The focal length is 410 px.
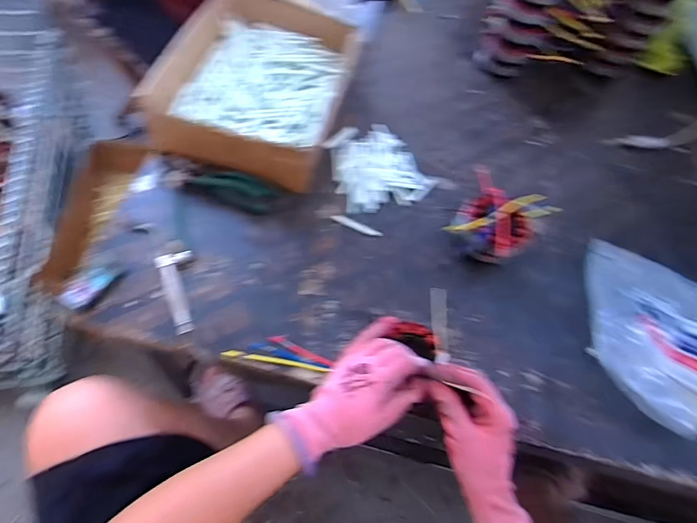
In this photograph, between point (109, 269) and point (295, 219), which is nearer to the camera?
point (109, 269)

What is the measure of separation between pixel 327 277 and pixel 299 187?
14.6 cm

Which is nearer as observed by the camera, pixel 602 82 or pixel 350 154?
pixel 350 154

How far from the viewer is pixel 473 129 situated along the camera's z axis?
2.399ft

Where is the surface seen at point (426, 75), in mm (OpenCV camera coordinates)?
(142, -347, 776)

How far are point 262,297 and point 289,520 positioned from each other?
631mm

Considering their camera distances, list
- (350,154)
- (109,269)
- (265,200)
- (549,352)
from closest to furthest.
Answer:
(109,269) < (549,352) < (265,200) < (350,154)

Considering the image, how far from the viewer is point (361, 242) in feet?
1.883

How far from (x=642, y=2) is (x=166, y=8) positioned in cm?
102.3

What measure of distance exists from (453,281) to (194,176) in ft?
1.261

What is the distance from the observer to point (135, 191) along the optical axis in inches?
21.33

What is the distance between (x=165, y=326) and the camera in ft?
1.499

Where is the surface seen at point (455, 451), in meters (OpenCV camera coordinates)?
(0.102, 0.182, 0.401)

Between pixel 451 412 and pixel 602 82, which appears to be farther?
pixel 602 82

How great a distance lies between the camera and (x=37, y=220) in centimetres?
76.5

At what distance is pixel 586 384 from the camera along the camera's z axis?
515 mm

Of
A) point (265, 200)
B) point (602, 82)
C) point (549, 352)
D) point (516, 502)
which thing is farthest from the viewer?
point (602, 82)

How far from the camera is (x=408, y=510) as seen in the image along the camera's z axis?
36.18 inches

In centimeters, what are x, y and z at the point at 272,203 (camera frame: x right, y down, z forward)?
(-11.1, -8.3, 58.1)

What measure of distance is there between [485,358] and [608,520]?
0.683 metres

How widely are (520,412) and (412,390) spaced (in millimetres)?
170

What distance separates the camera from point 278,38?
69.8 centimetres

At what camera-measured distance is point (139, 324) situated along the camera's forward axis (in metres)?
0.461
